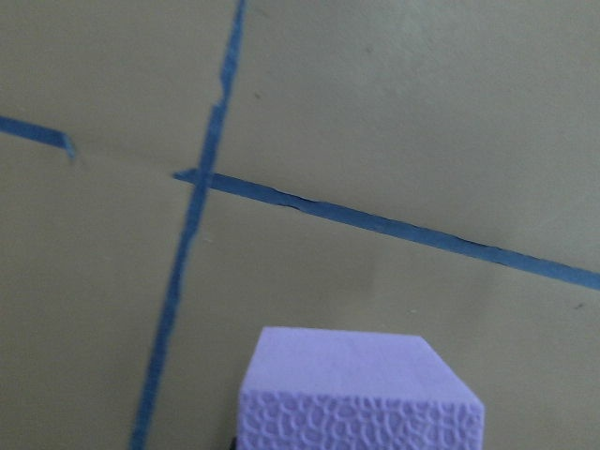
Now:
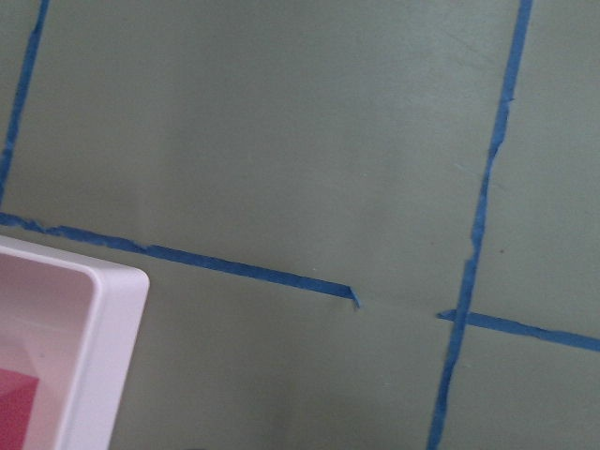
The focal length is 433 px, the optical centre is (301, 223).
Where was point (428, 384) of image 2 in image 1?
[158, 261]
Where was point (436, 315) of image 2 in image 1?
[172, 175]
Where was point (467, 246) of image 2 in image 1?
[215, 87]
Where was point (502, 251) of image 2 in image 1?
[259, 96]
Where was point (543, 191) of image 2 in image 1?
[317, 19]
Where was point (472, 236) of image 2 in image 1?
[221, 75]
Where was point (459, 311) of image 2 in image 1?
[201, 171]
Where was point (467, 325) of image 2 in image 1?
[210, 190]
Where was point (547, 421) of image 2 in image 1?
[303, 312]
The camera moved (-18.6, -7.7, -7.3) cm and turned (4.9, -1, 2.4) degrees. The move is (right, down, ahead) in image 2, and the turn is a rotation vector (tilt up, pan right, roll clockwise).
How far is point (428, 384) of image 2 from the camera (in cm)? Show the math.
Same point in image 1: (158, 261)
Lens distortion: small
With the camera's turn undone = (158, 261) rotated by (-4.9, 1, -2.4) degrees = (167, 304)
Shift in x = 167 - 428 = -261 px
Pixels from centre = 167 - 301 = -134 px
Depth = (focal length × move right - pixels from centre × move ahead) / shift = (433 × (-18.6) - (-134) × (-7.3)) / (-261) = (-8053.8 - 978.2) / (-261) = -9032 / (-261) = 34.6 cm
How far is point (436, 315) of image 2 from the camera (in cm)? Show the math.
Same point in image 1: (172, 175)
Lens distortion: small
With the camera's turn undone = (172, 175) rotated by (-4.9, 1, -2.4) degrees = (180, 218)
Shift in x = 180 - 436 = -256 px
Pixels from centre = 180 - 301 = -121 px
Depth = (focal length × move right - pixels from centre × move ahead) / shift = (433 × (-18.6) - (-121) × (-7.3)) / (-256) = (-8053.8 - 883.3) / (-256) = -8937.1 / (-256) = 34.9 cm
